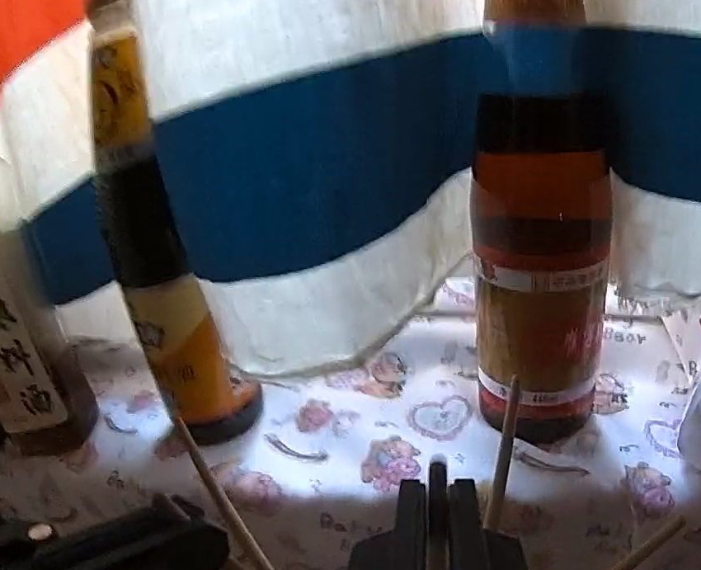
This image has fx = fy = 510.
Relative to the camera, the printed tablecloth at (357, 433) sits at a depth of 0.259 meters.
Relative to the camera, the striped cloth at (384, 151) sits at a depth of 0.172 meters.
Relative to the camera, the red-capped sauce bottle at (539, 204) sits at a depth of 0.193 meters.
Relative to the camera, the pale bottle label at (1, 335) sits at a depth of 0.245 meters.
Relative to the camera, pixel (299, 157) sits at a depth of 0.159 meters.
